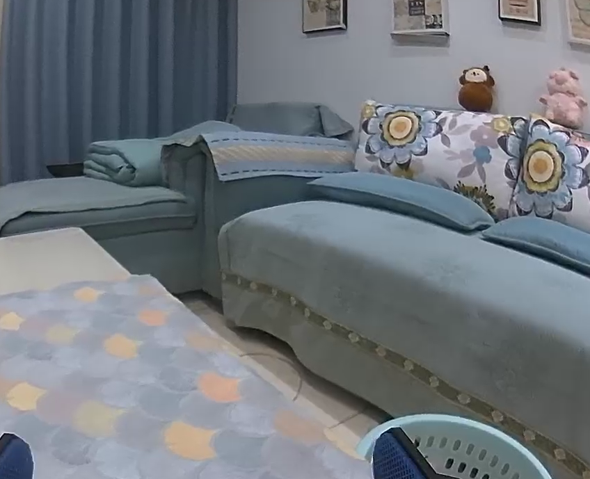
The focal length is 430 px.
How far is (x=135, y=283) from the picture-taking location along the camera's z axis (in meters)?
0.694

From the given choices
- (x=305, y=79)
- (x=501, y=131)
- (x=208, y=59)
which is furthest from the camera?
(x=208, y=59)

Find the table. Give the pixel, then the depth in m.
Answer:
(37, 254), 0.864 m

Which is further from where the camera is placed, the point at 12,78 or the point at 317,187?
the point at 12,78

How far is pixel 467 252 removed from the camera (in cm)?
99.7

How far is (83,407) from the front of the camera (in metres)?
0.356

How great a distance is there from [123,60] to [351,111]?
131.3 cm

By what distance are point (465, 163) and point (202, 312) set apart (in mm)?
1086

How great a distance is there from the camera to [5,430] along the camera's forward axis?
0.973 feet

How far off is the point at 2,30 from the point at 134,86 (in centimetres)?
85.7

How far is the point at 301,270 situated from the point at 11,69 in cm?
191.5

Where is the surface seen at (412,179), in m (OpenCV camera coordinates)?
(0.425, -0.222, 1.493)

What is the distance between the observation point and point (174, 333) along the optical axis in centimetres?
53.0

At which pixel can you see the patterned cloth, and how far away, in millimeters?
(92, 413), 348 millimeters

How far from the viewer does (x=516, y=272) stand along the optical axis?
2.906ft

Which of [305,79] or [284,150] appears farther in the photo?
[305,79]

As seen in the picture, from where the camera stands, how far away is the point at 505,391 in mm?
738

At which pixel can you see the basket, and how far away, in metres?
(482, 449), 0.492 metres

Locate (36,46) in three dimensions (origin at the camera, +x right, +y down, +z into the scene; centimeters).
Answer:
(-130.8, -113.3, 186.8)

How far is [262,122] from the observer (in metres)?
2.359

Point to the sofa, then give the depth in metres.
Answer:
[447,302], 0.836 metres
